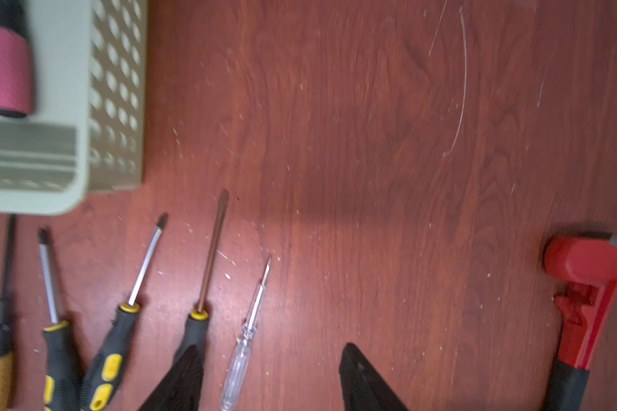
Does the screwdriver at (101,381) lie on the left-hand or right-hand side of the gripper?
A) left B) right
A)

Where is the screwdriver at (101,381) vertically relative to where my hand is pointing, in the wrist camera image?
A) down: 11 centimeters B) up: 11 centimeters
A)

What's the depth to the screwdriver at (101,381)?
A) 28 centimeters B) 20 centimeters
B)

